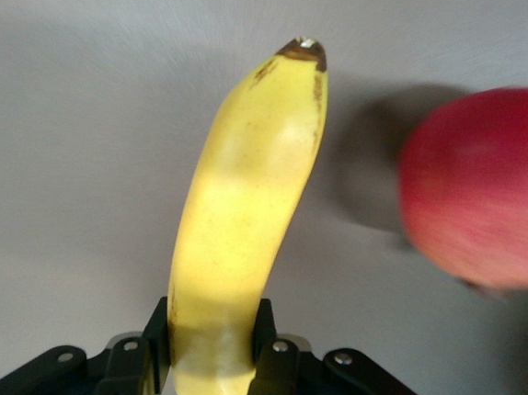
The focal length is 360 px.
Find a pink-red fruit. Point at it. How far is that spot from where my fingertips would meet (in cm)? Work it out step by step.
Where the fingertips would meet: at (214, 330), depth ≈ 16.4 cm
Pink-red fruit: at (467, 210), depth ≈ 12.3 cm
Ahead = object depth − fingertip depth = 12.3 − 16.4 = -4.1 cm
Right of the fingertips ≈ 9.1 cm
Down from the fingertips ≈ -5.7 cm
Total distance = √(ahead² + right² + down²) = √((-4.1)² + 9.1² + (-5.7)²) = 11.5 cm
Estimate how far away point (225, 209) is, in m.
0.11
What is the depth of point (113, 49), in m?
0.19
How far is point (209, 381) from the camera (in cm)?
13.3
